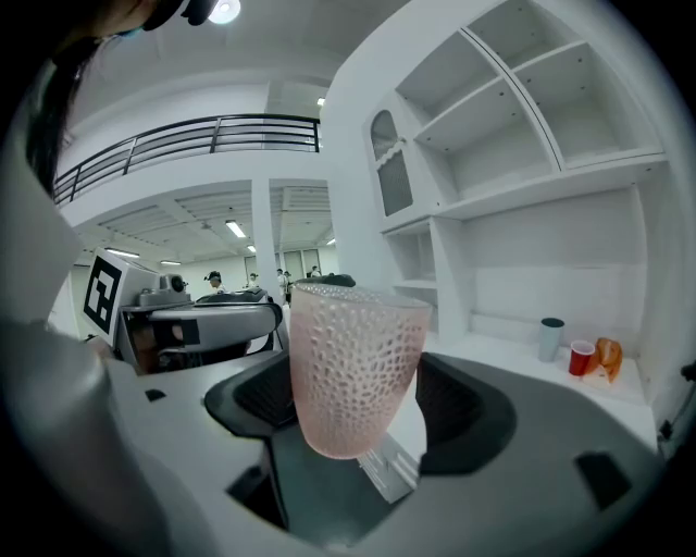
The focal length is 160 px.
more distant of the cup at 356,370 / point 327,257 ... point 327,257
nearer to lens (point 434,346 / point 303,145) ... point 434,346
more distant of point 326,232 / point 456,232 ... point 326,232
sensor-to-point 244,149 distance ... 178.6 centimeters
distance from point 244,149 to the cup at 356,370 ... 298.6 centimeters
